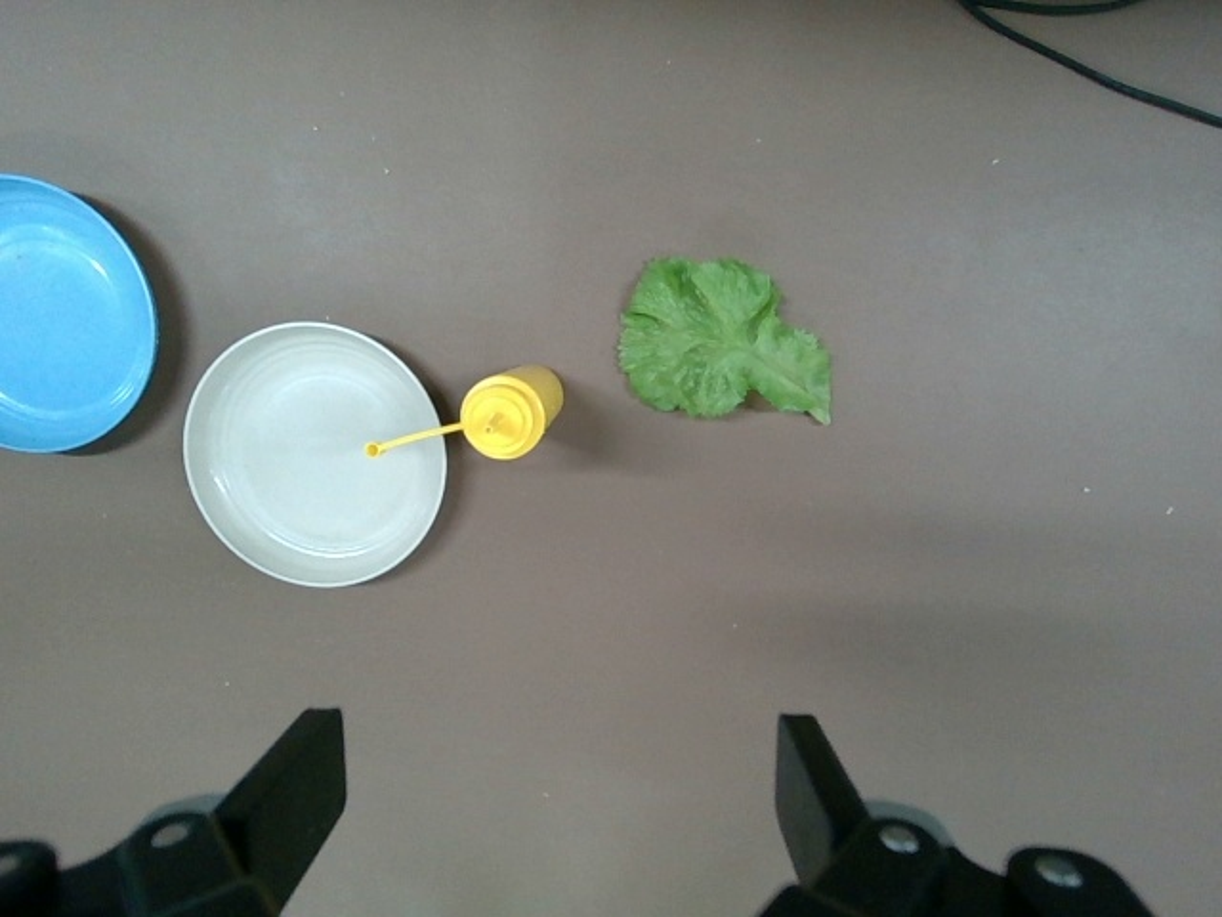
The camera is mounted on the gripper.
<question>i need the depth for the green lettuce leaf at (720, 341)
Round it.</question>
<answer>53 cm</answer>
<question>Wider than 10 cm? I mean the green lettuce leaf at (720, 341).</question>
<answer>yes</answer>
